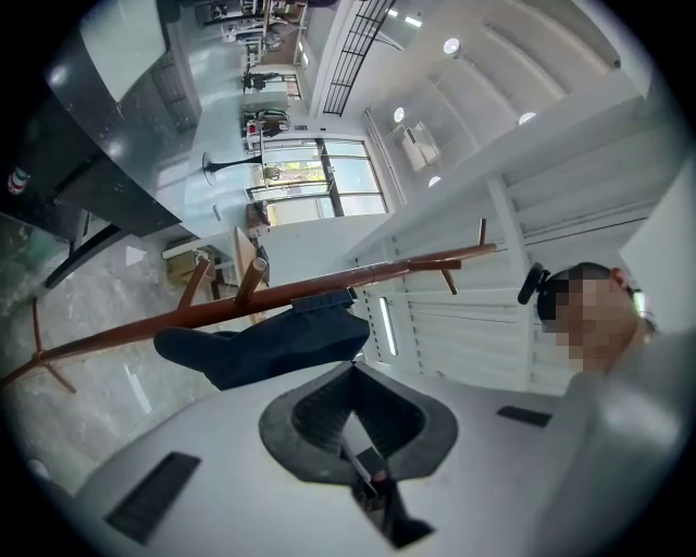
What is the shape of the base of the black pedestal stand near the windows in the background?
Round and flat
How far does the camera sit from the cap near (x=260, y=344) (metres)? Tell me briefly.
Roughly 0.18m from the viewpoint.
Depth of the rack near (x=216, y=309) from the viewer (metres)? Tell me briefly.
Looks like 0.20m.
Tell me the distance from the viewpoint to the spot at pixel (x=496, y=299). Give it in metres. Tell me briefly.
I'd estimate 1.43m.
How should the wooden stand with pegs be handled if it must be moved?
It should be gripped firmly by its main pole and kept steady so that it does not tip over.
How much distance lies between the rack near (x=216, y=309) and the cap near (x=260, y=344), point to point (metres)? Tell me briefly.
About 0.09m, straight-line.
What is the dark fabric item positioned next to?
The dark fabric item is next to the brown wooden pole with pegs.
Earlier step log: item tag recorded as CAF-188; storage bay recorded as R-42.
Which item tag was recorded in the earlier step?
The item tag recorded in the earlier step was CAF-188.
